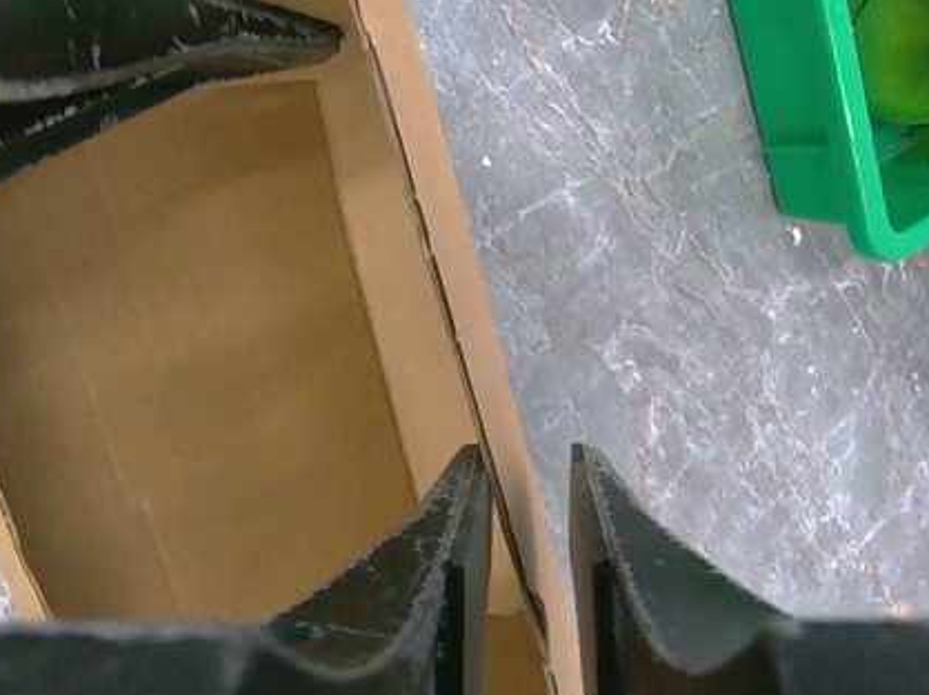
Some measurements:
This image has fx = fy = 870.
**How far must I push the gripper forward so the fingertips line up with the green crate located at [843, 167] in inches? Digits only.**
6.7

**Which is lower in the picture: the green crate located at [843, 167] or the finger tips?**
the finger tips

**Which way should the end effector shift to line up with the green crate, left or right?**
right

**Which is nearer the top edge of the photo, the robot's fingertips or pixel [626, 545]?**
the robot's fingertips

